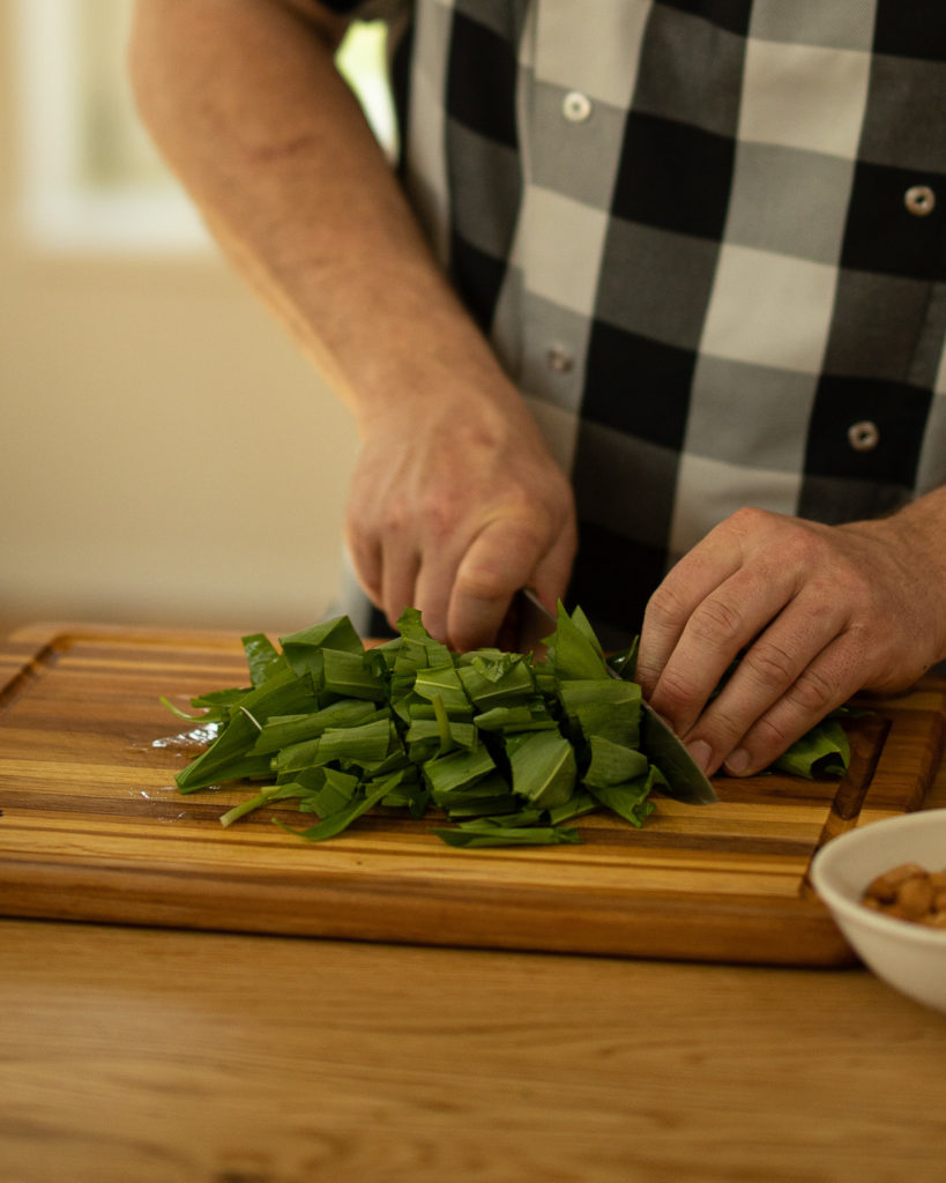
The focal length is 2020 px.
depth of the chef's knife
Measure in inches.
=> About 36.0 inches.
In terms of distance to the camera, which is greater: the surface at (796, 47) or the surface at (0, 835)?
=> Farther: the surface at (796, 47)
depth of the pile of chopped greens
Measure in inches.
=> 35.3 inches, roughly.
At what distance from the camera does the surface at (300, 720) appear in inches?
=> It's 36.5 inches away.
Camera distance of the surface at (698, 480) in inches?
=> Maybe 44.9 inches.
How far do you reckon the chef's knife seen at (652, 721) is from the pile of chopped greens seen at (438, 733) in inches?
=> 3.9 inches or so.
